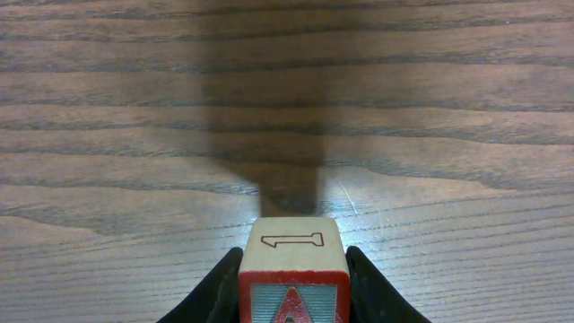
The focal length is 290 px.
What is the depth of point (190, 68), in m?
0.112
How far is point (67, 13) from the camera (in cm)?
10.6
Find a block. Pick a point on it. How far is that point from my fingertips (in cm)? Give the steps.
Where the fingertips would meet: at (286, 264), depth ≈ 9.5 cm
Block: at (293, 269), depth ≈ 7.5 cm
Forward = object depth - fingertip depth = 7.5 - 9.5 = -2.0 cm
Right of the fingertips ≈ 0.2 cm
Down from the fingertips ≈ -0.6 cm
Straight-line distance = √(forward² + right² + down²) = √((-2.0)² + 0.2² + (-0.6)²) = 2.1 cm
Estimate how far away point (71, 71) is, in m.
0.111
